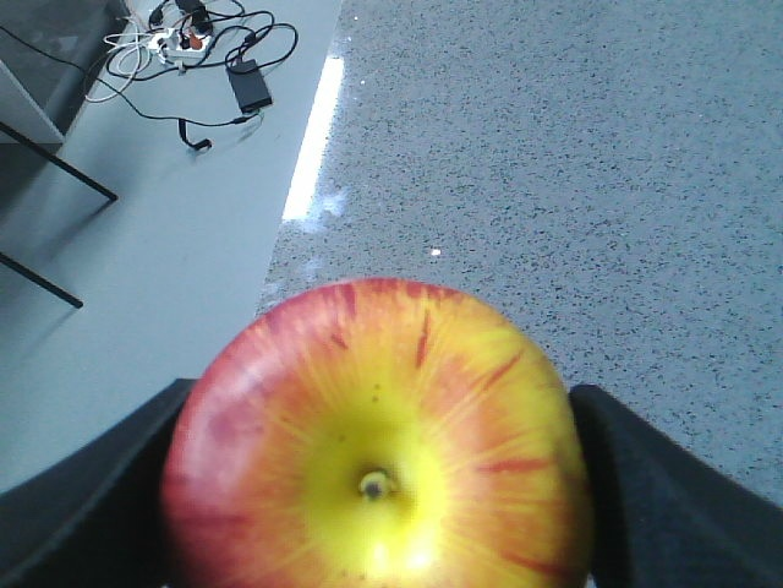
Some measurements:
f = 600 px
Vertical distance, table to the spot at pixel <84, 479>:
0.291 meters.
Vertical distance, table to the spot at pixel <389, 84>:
0.000 meters.
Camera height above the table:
0.369 meters.
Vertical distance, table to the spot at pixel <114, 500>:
0.290 meters.
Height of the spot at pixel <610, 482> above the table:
0.270 meters.
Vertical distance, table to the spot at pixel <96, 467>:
0.289 meters.
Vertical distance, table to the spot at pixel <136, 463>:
0.286 meters.
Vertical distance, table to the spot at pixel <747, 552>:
0.294 meters.
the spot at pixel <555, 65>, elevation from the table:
0.000 meters.
